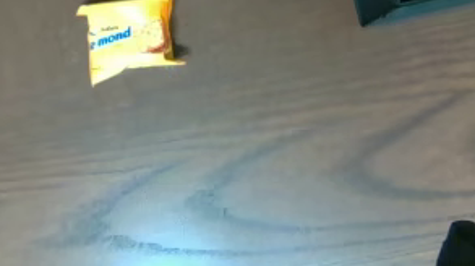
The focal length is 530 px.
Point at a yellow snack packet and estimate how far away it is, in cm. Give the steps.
Pixel: (128, 23)
Edge pixels: (88, 45), (169, 27)
Size in the image = √((169 - 88)² + (45 - 27)²) = 83 px
Actual size ≈ 6.1 cm
Distance = focal length × actual size / size in the image = 530 × 6.1 / 83 = 39.0 cm
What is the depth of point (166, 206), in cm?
39.7
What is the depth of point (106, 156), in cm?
40.4
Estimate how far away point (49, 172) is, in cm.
40.7
